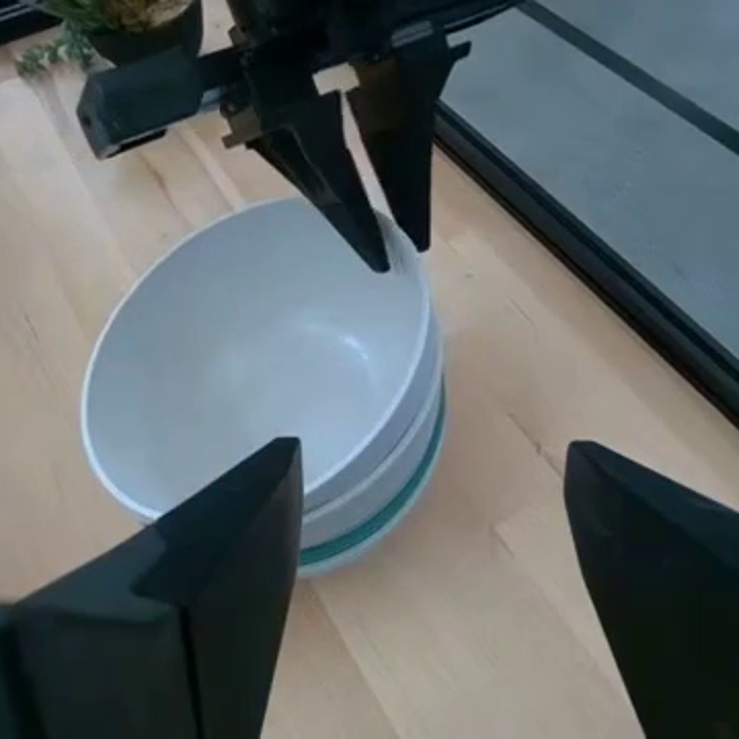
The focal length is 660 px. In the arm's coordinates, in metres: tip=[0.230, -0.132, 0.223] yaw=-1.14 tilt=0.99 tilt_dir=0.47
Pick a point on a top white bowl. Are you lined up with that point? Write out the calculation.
Top white bowl: pixel (255, 370)
Where the gripper would land if it went straight down: (415, 712)
Gap right in the image: about -0.075 m
Gap up in the image: about 0.145 m
Image right, in the arm's axes = (cos(yaw), sin(yaw)) = (cos(-1.14), sin(-1.14)) = (0.418, -0.909)
Image up, in the arm's axes = (-sin(yaw), cos(yaw)) = (0.909, 0.418)
Move = gap right * image right + gap up * image up = -0.075 * (0.418, -0.909) + 0.145 * (0.909, 0.418) = (0.100, 0.129) m
Target = tip + move = (0.230, -0.132) + (0.100, 0.129) = (0.330, -0.003) m
Length of the move = sqrt(0.100^2 + 0.129^2) = 0.163 m
Lined up (within 0.02 m)? 0.163 >= 0.02, so no
